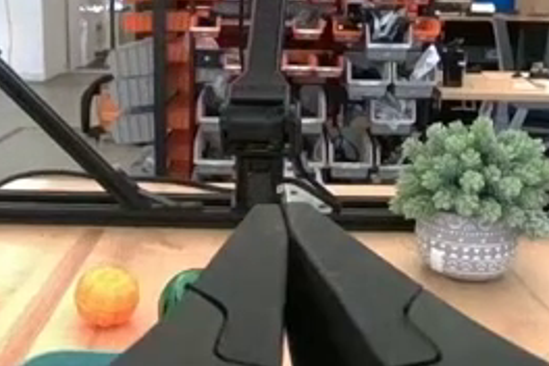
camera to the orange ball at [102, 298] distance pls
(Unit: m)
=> 0.53 m.
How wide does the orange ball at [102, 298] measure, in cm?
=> 5 cm.
